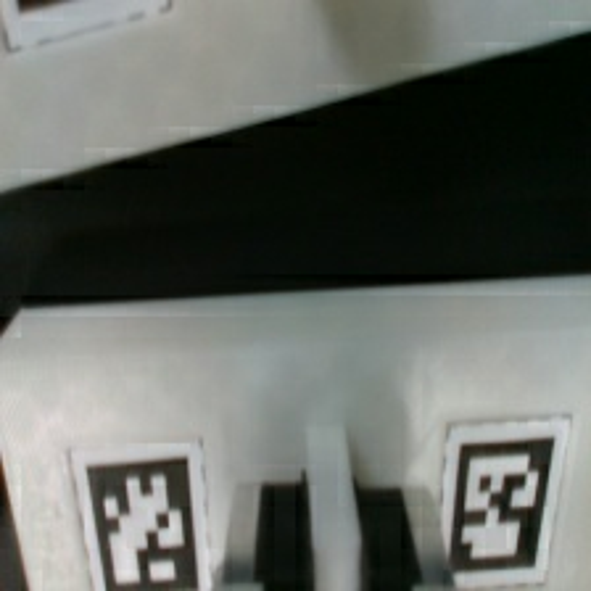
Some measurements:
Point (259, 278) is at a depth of 8.4 centimeters.
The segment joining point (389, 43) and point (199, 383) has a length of 4.5 centimeters.
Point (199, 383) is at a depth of 7.3 centimeters.
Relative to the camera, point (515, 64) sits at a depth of 8.1 centimeters.
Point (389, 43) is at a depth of 6.7 centimeters.
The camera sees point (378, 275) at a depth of 8.7 centimeters.
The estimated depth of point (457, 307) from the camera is 7.2 centimeters.
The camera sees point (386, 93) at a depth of 8.1 centimeters.
